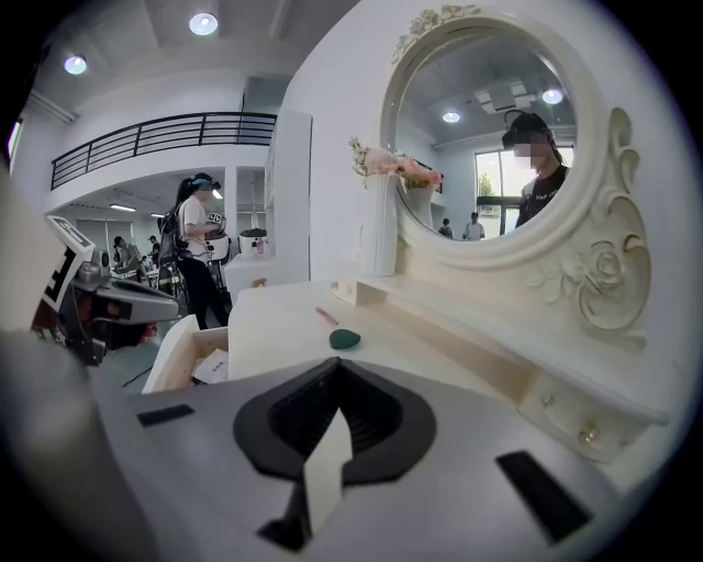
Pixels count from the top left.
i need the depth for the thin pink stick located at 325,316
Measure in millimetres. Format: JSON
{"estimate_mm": 377}
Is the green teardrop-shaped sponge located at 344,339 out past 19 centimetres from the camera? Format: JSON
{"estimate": true}
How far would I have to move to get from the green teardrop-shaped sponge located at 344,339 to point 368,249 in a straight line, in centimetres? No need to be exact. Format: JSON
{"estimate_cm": 22}
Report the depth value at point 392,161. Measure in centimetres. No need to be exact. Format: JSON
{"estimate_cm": 32}
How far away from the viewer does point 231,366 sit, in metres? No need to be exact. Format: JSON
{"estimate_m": 0.21}
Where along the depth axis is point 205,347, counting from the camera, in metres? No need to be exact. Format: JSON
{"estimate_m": 0.38}
